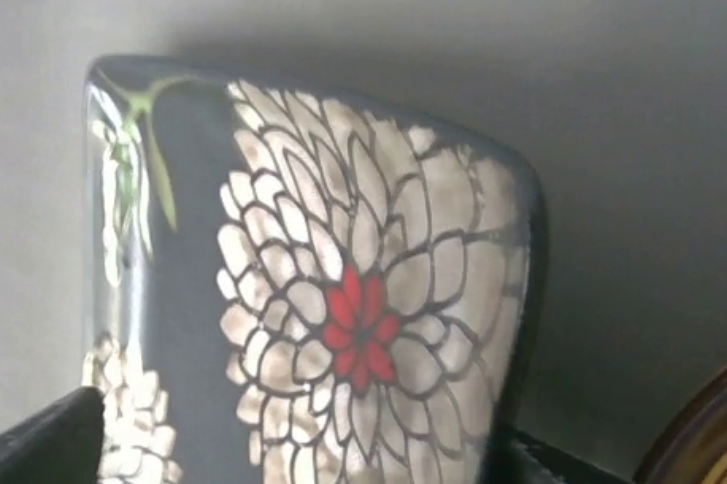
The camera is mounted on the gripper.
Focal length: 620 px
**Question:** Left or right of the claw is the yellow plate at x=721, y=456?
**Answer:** Right.

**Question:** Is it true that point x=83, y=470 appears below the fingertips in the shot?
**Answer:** Yes.

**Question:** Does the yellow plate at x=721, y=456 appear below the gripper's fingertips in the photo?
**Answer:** Yes.

